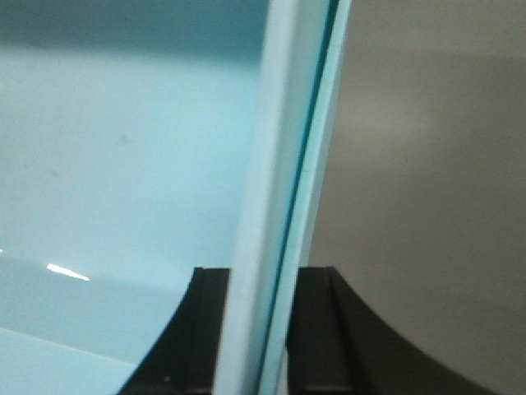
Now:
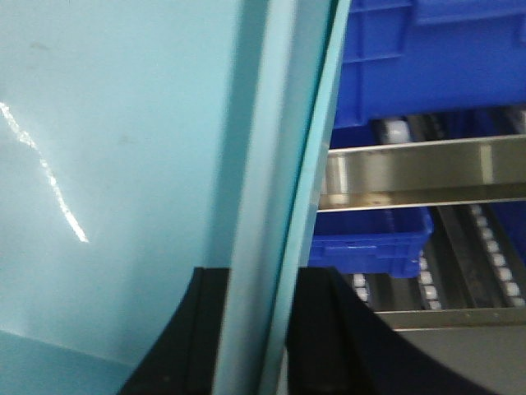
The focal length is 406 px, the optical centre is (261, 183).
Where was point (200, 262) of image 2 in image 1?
[201, 265]
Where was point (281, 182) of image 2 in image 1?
[282, 183]
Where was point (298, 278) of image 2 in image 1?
on the gripper
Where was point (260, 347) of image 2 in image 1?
[261, 349]
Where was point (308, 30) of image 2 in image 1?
[309, 29]
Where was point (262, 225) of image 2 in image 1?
[263, 227]
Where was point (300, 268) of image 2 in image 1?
on the gripper
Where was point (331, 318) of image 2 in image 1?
on the gripper
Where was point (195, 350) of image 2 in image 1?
on the gripper
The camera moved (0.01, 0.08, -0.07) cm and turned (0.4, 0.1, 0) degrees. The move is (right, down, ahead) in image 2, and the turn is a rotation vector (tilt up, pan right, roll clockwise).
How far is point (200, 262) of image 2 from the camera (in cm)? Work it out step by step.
In image 1: (201, 265)
Lens distortion: small
Corrected for the turn = (201, 265) rotated by (-0.4, -0.1, 0) degrees = (200, 268)
Parallax in y = 268 − 262 = 6 px, too small to triangulate
Depth by eye ≈ 18.4 cm
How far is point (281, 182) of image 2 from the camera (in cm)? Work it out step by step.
In image 1: (282, 183)
Lens distortion: small
Corrected for the turn = (282, 183) rotated by (-0.4, -0.1, 0) degrees = (281, 186)
Parallax in y = 186 − 182 = 4 px, too small to triangulate
Depth by eye ≈ 9.0 cm
